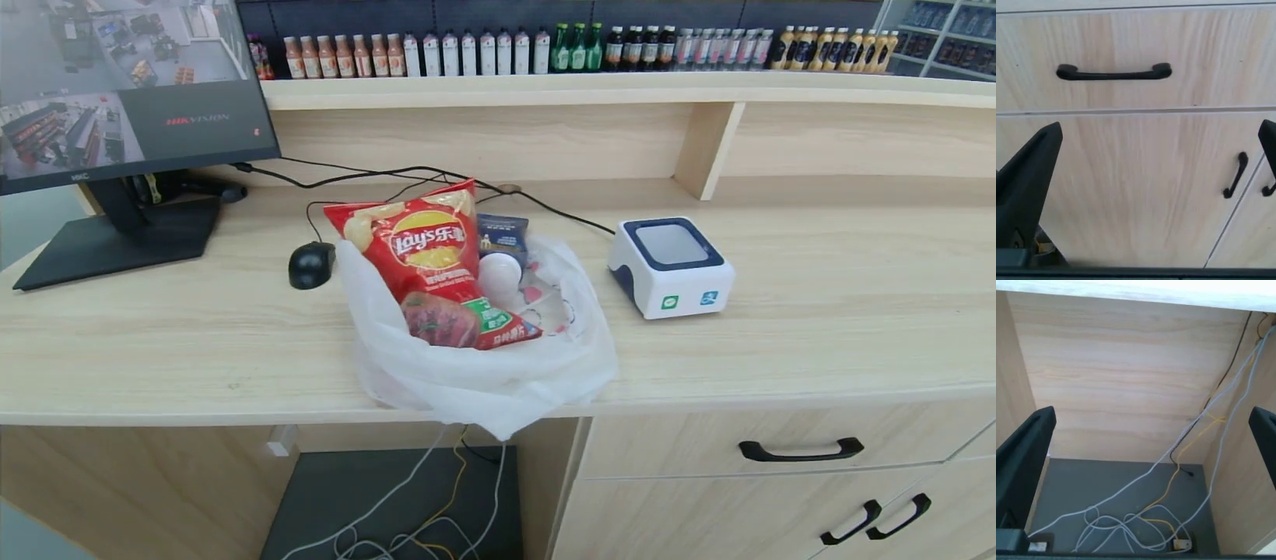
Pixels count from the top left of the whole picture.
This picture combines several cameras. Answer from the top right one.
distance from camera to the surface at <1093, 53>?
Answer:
283 millimetres
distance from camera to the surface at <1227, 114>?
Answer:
363 millimetres
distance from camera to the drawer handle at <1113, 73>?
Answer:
290 millimetres
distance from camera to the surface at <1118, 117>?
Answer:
365 millimetres
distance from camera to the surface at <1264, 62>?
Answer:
295 millimetres
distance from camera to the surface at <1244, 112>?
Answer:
359 millimetres
